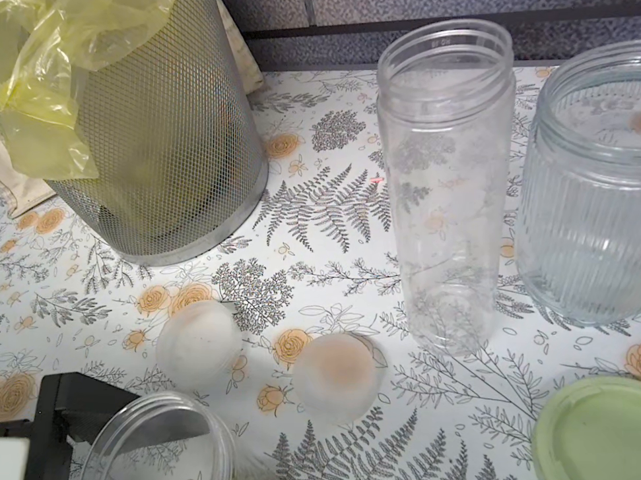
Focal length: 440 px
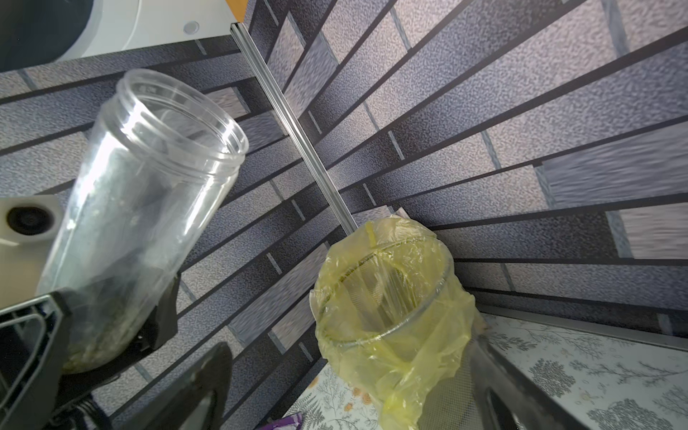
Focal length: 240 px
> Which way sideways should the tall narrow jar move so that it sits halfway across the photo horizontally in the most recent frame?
right
